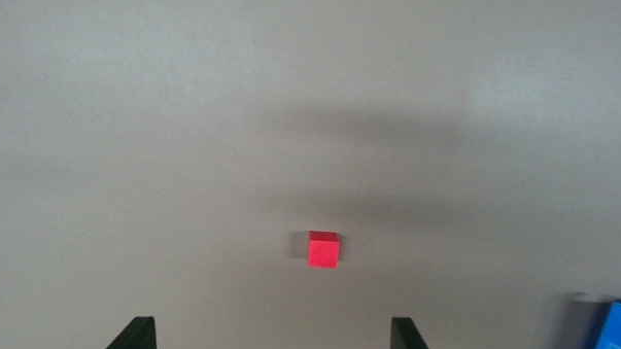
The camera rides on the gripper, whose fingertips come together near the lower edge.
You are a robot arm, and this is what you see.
remaining TCP advance to the red cube at (x=322, y=242) - 0.313 m.
lateral correction for the red cube at (x=322, y=242) - Right.
